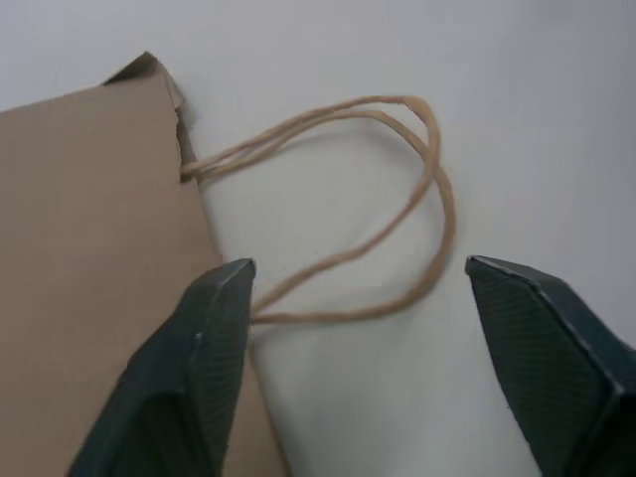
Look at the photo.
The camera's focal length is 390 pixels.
Measured from the camera, point (365, 352) is 11 cm away.
Measured from the camera, point (403, 333) is 11 cm away.
Measured from the camera, point (288, 452) is 10 cm away.
Measured from the camera, point (172, 121) is 17 cm away.
Measured from the camera, point (221, 275) is 8 cm away.
Measured from the camera, point (337, 111) is 16 cm away.
Point (172, 121) and point (365, 352) sit about 13 cm from each other.
